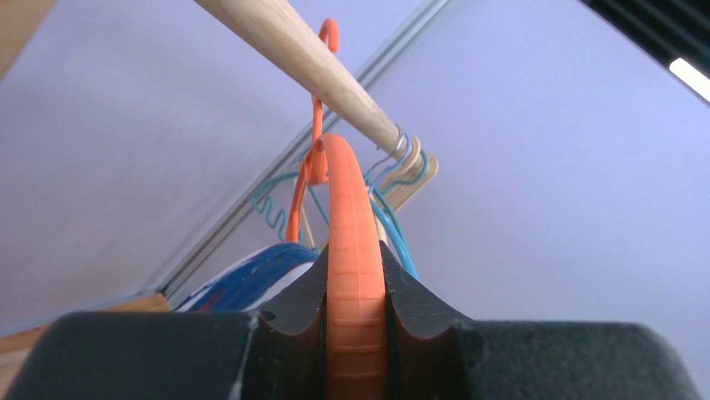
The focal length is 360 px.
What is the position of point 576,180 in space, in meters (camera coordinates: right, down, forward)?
(0.348, -0.037, 0.576)

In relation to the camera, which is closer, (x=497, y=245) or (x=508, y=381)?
(x=508, y=381)

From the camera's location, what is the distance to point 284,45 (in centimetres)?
17.8

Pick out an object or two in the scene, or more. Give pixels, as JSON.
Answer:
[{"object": "orange hanger", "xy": [350, 208]}]

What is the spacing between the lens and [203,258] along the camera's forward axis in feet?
2.49

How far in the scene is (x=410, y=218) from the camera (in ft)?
2.13

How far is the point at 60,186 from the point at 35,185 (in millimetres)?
24

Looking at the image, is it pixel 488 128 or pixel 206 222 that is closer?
pixel 488 128

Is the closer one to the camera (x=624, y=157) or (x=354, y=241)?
(x=354, y=241)

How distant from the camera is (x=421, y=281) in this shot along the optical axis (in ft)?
2.10

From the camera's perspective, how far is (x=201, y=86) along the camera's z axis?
423 mm

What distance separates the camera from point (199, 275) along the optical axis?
0.77 meters

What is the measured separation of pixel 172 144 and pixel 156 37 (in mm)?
159

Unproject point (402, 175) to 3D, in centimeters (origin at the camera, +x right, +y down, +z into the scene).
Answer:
(6.3, -4.2, 53.5)

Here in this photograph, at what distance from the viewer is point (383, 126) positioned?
0.33 metres

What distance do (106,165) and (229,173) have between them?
22.4 cm

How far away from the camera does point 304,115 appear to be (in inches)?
26.06

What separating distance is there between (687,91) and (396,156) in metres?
0.48
